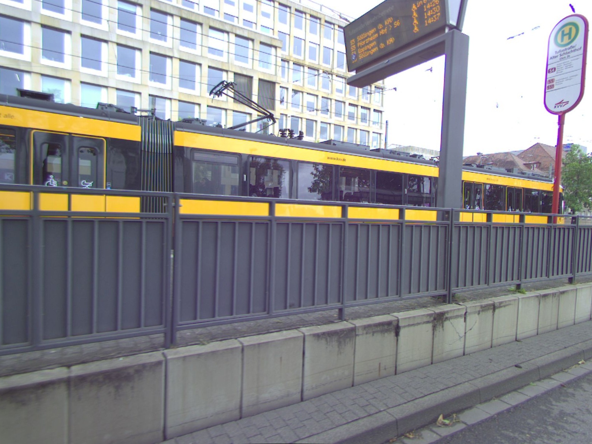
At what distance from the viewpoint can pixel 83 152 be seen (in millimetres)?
10874

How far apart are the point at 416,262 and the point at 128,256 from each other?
103 inches

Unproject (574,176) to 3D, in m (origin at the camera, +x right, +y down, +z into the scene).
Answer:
(55.68, -8.72, 74.24)

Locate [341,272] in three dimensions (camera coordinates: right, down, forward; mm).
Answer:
(372, 402, 3019)

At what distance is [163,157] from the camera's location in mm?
9910

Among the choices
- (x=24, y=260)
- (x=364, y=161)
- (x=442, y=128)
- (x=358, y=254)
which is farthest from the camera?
(x=364, y=161)

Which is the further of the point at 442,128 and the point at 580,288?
the point at 580,288

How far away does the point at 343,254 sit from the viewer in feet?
9.98

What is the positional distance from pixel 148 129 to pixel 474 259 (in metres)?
8.63

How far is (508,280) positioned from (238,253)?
356 centimetres

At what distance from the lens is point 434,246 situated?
3704 mm

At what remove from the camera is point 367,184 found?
1383 cm

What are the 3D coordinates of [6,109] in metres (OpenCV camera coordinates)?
(-6.39, -2.39, 7.92)

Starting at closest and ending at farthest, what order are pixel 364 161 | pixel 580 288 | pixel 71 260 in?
pixel 71 260, pixel 580 288, pixel 364 161

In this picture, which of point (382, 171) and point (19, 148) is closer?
point (19, 148)

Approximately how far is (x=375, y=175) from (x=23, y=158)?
35.7 ft

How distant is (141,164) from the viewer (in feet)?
31.6

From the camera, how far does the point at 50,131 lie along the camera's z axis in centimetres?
837

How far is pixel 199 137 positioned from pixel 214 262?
8.48 metres

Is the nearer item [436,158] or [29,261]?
[29,261]

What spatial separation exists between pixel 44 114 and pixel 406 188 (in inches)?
485

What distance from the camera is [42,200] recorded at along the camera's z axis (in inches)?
326

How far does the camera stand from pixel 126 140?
9.29 m
